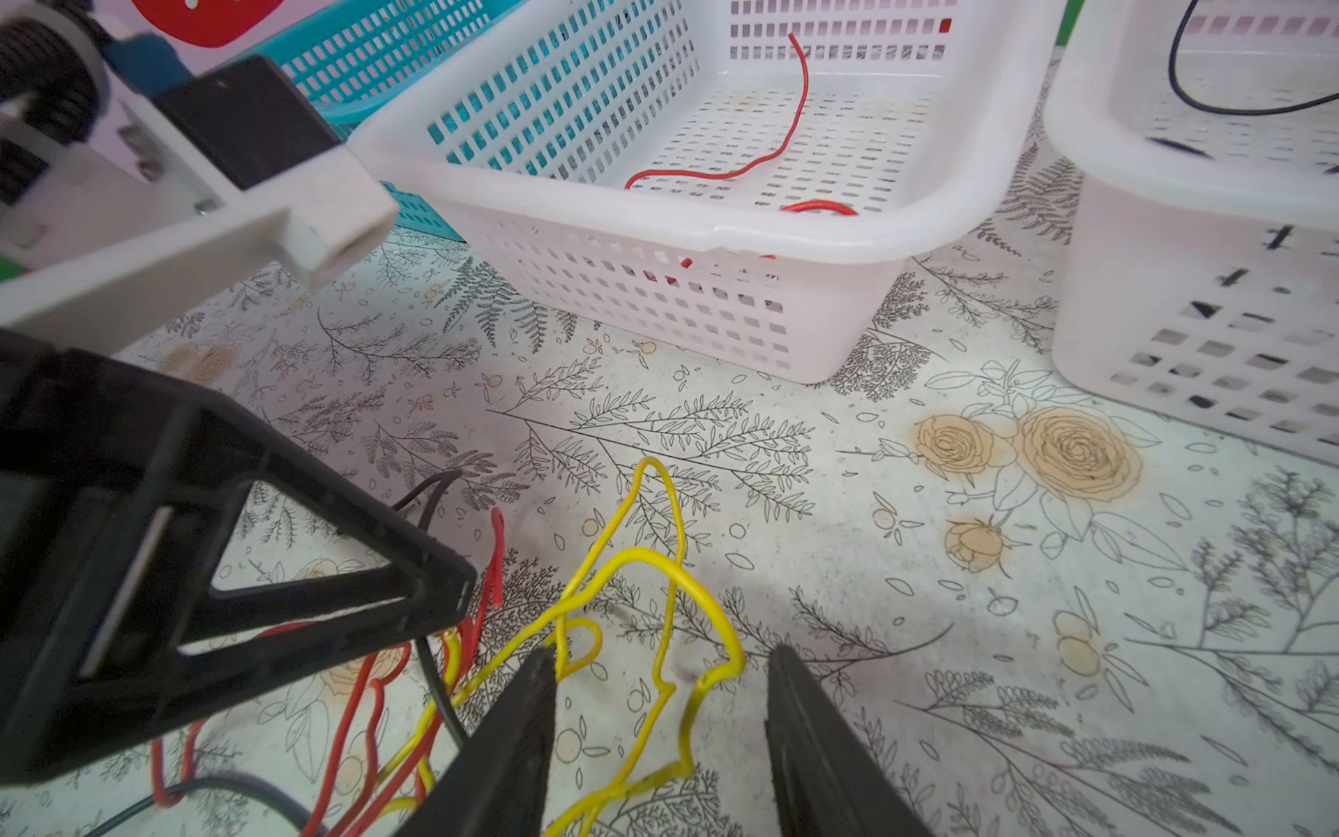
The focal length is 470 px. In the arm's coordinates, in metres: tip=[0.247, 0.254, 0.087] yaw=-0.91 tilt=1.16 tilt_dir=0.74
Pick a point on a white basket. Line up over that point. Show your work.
White basket: at (597, 91)
Going straight down, the gripper lands at: (701, 728)
Error right in the image ≈ -0.041 m
Error up in the image ≈ 0.336 m
Image right, in the arm's axes = (cos(yaw), sin(yaw)) = (cos(-0.91), sin(-0.91)) = (0.614, -0.790)
Image up, in the arm's axes = (-sin(yaw), cos(yaw)) = (0.790, 0.614)
Move = error right × image right + error up × image up = -0.041 × (0.614, -0.790) + 0.336 × (0.790, 0.614) = (0.240, 0.239) m
New position = tip + move = (0.247, 0.254) + (0.240, 0.239) = (0.487, 0.493) m
Distance to move = √(0.240² + 0.239²) = 0.339 m
Already lined up (within 0.02 m)? 0.339 ≥ 0.02, so no
